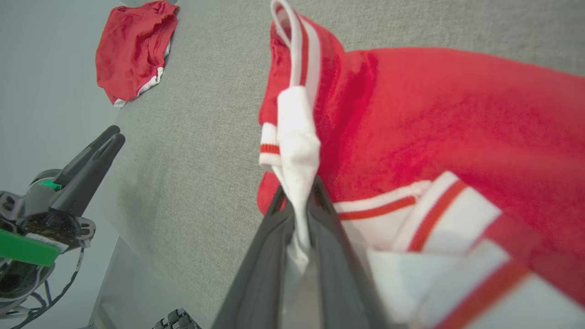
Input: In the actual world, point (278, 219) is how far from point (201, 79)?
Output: 23.2 centimeters
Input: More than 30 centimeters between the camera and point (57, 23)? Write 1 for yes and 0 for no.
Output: 1
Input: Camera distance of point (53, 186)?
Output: 22.0 centimeters
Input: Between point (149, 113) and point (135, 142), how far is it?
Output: 4.8 centimeters
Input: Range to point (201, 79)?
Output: 25.6 centimeters
